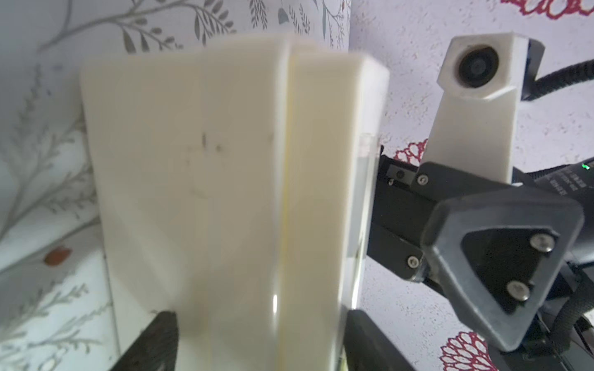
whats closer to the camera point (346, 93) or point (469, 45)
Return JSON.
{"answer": "point (346, 93)"}
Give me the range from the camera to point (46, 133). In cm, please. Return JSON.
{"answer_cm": 7.2}
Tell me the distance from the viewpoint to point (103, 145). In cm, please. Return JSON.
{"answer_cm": 8.3}
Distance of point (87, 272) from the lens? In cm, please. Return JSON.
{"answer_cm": 9.5}
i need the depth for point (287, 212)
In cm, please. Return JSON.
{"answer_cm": 6.8}
